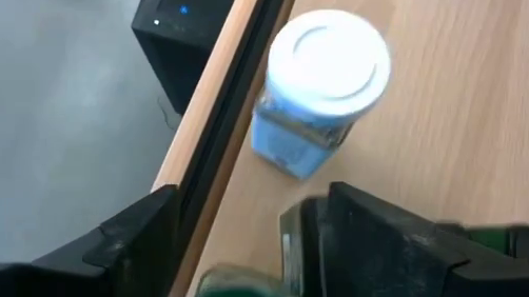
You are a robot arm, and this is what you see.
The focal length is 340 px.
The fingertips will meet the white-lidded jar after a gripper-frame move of 28 millimeters right, 36 millimeters up and 24 millimeters forward.
